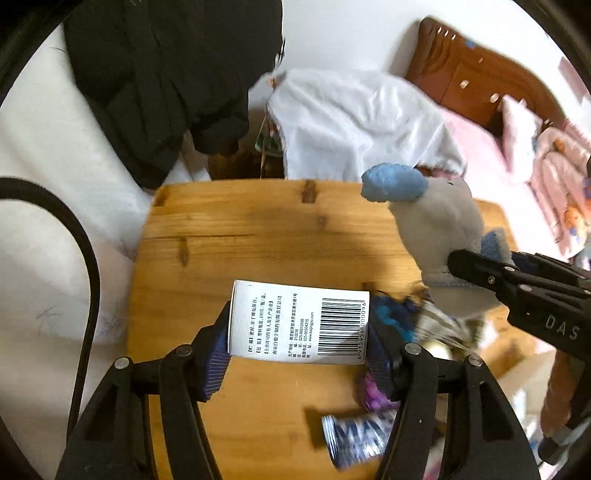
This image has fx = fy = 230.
The distance from the camera to the wooden table at x=258, y=229 is 26.3 centimeters.
Taking depth into account, the black garment at x=166, y=81 and the wooden table at x=258, y=229 are 23.2 centimeters apart.
The distance from the camera to the black garment at x=166, y=81 is 19.1 centimeters.
Ranking the blue-and-white packet at x=356, y=435 and the white box at x=295, y=321 by depth, the farther comes out as the blue-and-white packet.
Between the spot at pixel x=284, y=129 and the spot at pixel x=258, y=230, the nearer to the camera turns out to be the spot at pixel x=258, y=230.
